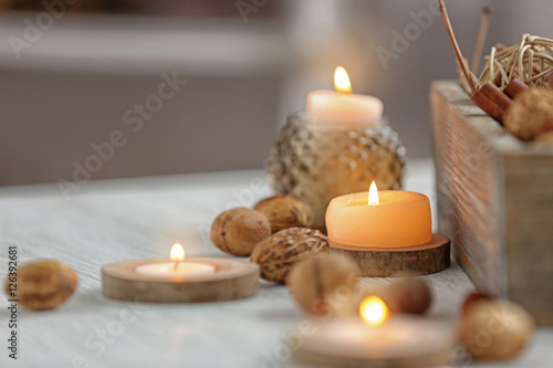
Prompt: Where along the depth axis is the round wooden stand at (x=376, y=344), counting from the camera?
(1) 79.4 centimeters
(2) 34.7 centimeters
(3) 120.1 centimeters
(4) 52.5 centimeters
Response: (4) 52.5 centimeters

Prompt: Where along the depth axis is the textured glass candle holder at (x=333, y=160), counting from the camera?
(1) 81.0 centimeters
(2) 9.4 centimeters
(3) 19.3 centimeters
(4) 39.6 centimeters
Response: (1) 81.0 centimeters

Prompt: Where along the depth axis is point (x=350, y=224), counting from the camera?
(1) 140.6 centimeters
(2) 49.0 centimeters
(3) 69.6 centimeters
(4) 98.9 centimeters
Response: (3) 69.6 centimeters

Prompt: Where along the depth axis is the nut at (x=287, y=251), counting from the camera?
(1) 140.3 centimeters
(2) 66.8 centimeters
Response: (2) 66.8 centimeters

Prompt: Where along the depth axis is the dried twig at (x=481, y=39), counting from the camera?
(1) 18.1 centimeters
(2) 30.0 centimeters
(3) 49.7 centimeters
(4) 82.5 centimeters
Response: (4) 82.5 centimeters

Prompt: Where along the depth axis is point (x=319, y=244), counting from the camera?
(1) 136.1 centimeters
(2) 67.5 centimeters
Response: (2) 67.5 centimeters

